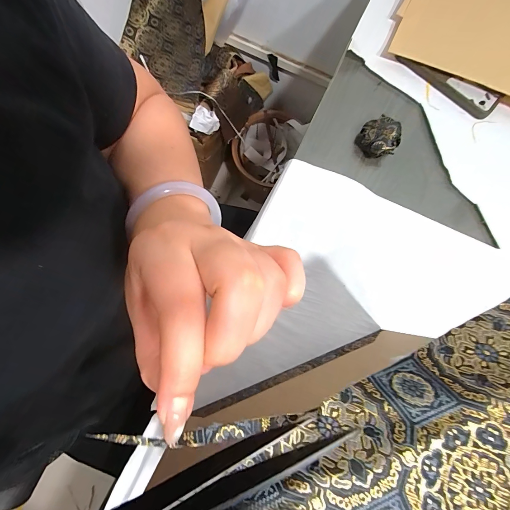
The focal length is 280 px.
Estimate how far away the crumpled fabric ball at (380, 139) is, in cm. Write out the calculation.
Edges: (355, 137), (401, 137)
Actual span ≈ 6.3 cm
Apparent span = 401 − 355 = 46 px
Distance = focal length × actual span / apparent span = 280 × 6.3 / 46 = 38.3 cm
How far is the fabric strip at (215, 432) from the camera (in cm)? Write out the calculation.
Edges: (87, 438), (315, 416)
Actual span ≈ 10.1 cm
Apparent span = √((315 − 87)² + (438 − 416)²) = 229 px
Distance = focal length × actual span / apparent span = 280 × 10.1 / 229 = 12.3 cm
